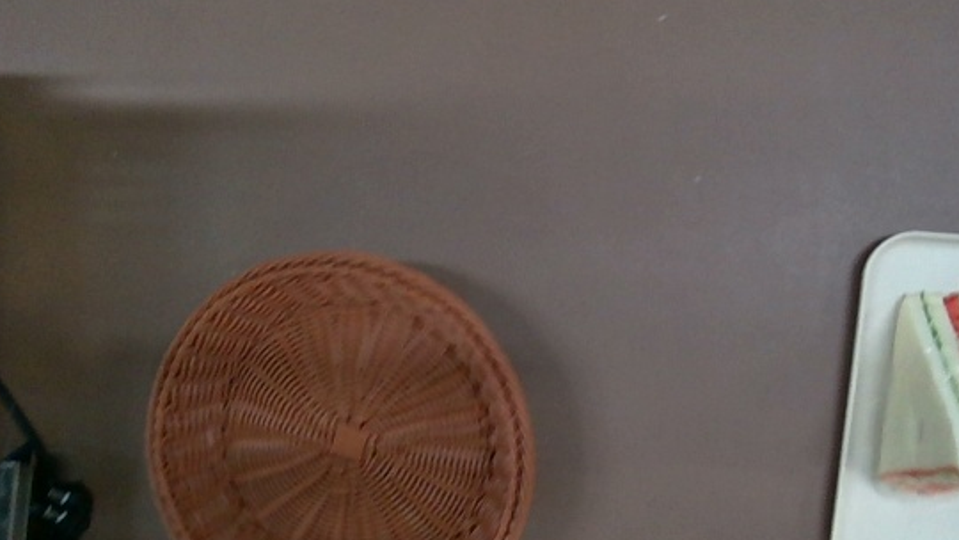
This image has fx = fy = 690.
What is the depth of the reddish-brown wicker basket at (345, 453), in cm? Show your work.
Real size ~ 28.8 cm
Edge pixels: (150, 450), (533, 450)
Size in the image = 533 - 150 = 383 px
Distance from the camera = focal length * real size / size in the image = 690 * 28.8 / 383 = 51.9 cm
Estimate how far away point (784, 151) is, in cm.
50.3
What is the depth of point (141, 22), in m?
0.543
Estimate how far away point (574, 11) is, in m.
0.510
